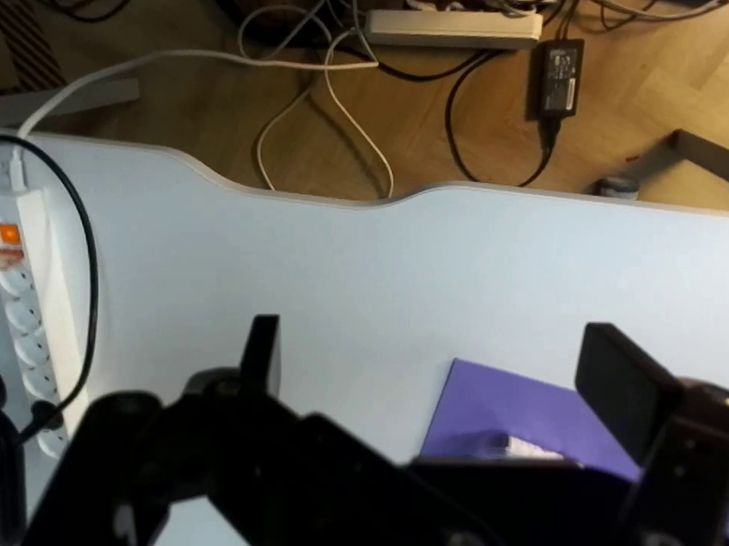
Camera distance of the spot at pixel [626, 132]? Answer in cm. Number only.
120.5
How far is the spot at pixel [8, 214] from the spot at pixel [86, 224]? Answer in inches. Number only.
2.8
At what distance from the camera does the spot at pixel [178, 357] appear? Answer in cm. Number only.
58.9
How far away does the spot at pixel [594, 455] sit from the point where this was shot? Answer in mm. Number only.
553
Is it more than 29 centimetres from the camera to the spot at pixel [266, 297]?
Yes
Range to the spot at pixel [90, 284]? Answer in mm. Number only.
567
